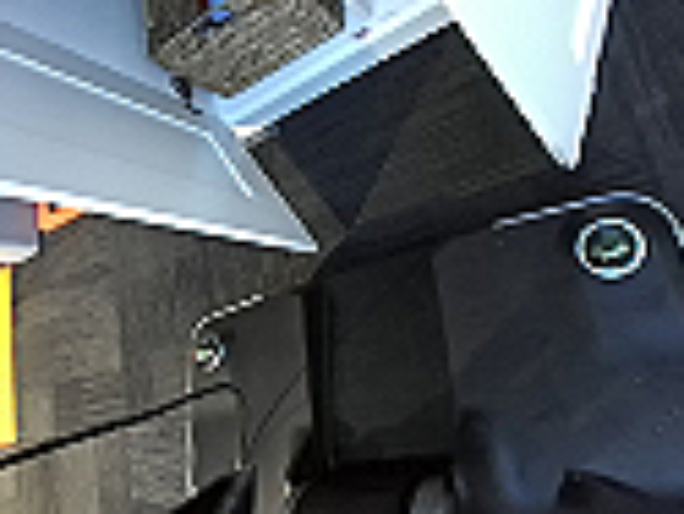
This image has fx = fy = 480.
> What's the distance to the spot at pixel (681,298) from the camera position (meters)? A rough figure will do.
0.42m
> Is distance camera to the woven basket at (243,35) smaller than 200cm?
yes
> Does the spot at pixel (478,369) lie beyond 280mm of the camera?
yes
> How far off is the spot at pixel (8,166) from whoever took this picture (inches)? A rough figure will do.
19in
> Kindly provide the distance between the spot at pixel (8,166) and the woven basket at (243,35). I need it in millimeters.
494mm
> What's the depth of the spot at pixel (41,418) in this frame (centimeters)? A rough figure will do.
142cm
